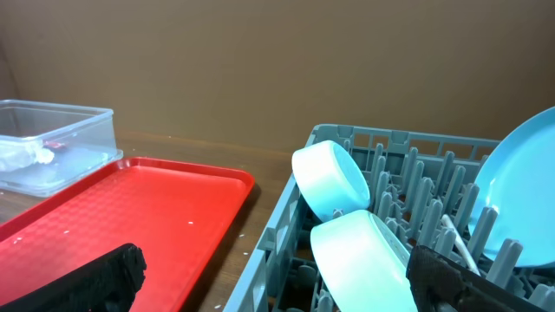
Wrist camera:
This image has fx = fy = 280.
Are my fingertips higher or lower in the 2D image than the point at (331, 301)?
higher
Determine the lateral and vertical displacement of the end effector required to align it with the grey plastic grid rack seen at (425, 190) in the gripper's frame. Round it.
right by 8 in; down by 5 in
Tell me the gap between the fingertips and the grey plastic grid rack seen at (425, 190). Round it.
around 13 in
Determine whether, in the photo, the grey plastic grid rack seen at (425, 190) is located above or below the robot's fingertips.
above
